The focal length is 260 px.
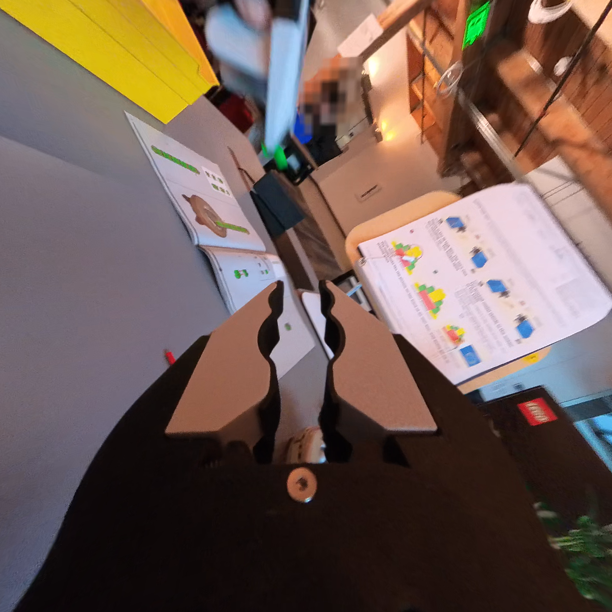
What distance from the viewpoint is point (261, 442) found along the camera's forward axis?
24.8cm

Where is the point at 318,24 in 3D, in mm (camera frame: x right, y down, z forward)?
(251, -5469, 4987)

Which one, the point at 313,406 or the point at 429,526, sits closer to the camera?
the point at 429,526

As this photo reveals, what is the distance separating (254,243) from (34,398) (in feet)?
1.129

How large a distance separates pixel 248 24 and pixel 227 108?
3.498m

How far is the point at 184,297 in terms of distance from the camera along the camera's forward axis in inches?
10.13

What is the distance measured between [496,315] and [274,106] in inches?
17.66

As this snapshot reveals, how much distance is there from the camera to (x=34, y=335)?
148mm

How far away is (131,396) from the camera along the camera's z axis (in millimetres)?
175

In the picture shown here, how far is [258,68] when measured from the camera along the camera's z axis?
162mm

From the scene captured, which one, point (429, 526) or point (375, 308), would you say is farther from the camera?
point (375, 308)

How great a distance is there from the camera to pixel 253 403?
0.070m

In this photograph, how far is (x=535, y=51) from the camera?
123.54 inches

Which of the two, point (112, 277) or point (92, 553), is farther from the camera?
point (112, 277)

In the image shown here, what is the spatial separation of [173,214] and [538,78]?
5.005 metres

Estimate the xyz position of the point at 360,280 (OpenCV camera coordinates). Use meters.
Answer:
(0.100, -0.046, 0.470)

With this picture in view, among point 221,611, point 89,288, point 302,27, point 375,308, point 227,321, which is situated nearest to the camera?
point 221,611

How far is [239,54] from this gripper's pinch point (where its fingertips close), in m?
0.150

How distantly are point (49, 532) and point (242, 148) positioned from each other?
0.769m

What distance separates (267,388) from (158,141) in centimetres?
42.1

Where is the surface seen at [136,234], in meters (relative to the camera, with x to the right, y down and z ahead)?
(-0.162, -0.069, 0.246)

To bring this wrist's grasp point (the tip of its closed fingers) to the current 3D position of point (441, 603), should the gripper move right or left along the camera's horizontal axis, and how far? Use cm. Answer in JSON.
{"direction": "right", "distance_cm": 2.1}

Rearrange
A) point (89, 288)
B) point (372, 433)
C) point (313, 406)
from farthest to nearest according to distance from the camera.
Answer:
point (313, 406), point (89, 288), point (372, 433)

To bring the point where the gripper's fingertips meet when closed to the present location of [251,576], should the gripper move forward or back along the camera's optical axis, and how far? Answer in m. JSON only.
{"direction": "back", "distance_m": 0.114}

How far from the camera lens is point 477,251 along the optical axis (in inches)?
17.74

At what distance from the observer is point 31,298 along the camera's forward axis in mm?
155

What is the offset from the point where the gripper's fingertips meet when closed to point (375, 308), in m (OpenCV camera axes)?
(0.125, 0.017, 0.301)
